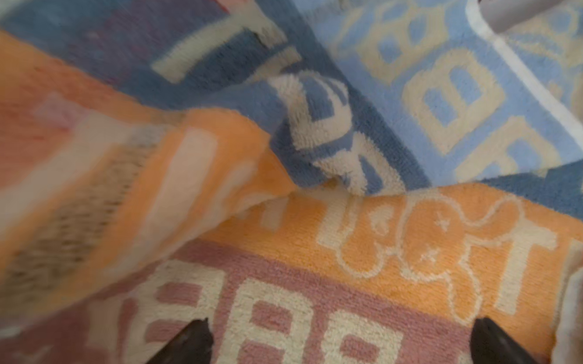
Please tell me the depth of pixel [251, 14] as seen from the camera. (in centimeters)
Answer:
Looks like 8.7 centimeters.
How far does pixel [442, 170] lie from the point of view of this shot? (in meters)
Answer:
0.121 meters or so.
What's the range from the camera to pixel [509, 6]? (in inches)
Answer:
It's 4.6 inches away.
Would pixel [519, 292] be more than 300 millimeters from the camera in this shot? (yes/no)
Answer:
No.
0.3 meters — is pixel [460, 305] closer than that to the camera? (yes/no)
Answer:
Yes.
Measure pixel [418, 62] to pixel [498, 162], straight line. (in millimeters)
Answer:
My estimate is 56 millimeters.
